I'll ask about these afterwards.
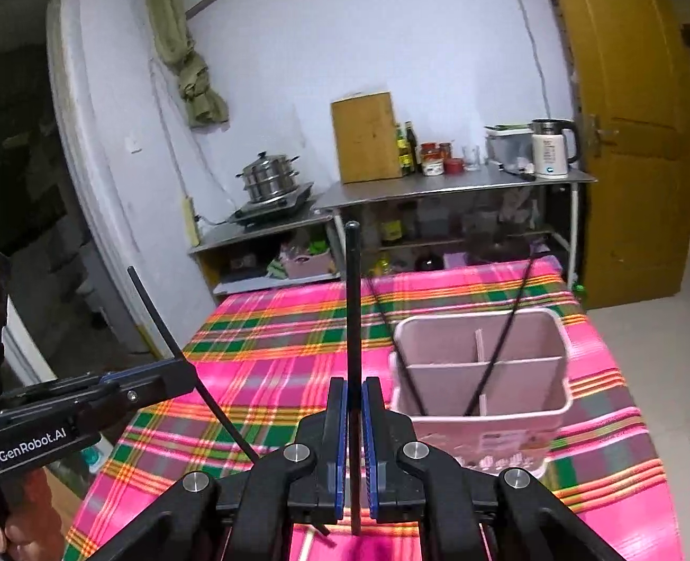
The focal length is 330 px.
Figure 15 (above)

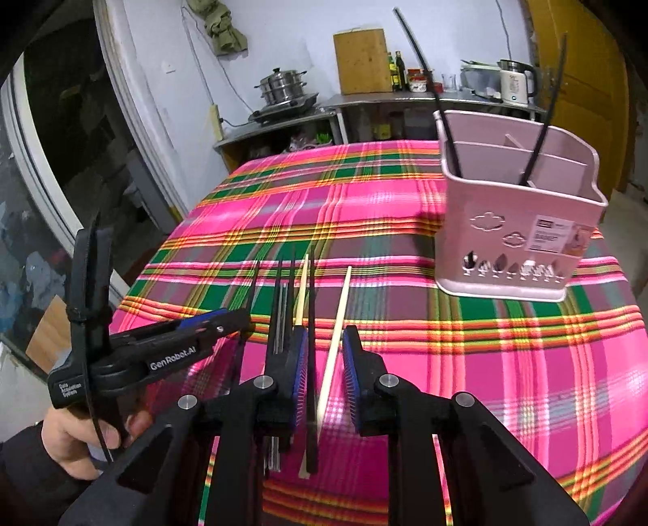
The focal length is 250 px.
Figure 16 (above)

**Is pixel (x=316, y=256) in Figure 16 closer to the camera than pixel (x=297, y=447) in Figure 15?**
No

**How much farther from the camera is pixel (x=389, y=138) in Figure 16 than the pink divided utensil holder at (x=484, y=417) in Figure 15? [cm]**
112.7 cm

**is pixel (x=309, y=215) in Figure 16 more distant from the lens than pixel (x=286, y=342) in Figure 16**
Yes

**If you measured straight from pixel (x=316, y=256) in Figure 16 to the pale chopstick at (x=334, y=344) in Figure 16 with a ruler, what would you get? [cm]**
11.5 cm

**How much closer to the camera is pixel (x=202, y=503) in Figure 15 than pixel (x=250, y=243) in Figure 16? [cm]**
28.5 cm

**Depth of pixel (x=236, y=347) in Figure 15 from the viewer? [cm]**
58.2 cm

